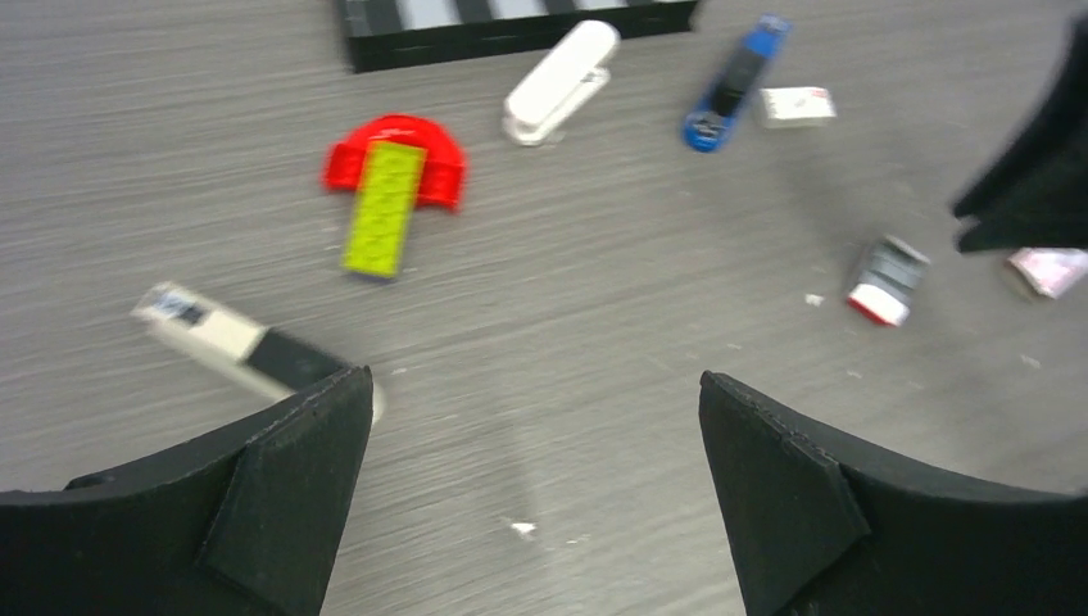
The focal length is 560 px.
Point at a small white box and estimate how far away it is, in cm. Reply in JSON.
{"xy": [798, 108], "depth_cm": 47.0}
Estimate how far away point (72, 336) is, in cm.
34.1
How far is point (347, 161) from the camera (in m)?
0.384
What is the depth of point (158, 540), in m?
0.066
